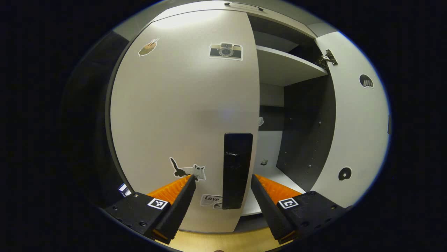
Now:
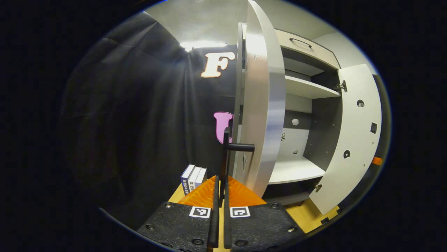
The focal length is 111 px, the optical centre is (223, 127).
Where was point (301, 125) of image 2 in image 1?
[269, 125]
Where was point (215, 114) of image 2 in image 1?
hidden
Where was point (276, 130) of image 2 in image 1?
moved
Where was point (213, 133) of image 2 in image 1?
hidden
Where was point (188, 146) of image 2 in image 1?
hidden
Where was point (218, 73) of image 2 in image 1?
hidden
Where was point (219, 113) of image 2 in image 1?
hidden
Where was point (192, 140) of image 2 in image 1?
hidden
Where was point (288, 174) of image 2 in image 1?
hidden
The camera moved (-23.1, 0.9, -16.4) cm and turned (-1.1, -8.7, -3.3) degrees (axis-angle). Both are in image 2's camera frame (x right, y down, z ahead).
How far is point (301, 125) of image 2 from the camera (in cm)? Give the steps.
In image 1: (269, 125)
Lens distortion: too large to triangulate
Estimated depth ≈ 58.9 cm
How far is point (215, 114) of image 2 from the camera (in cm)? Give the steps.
In image 1: hidden, so can't triangulate
Estimated depth ≈ 92.0 cm
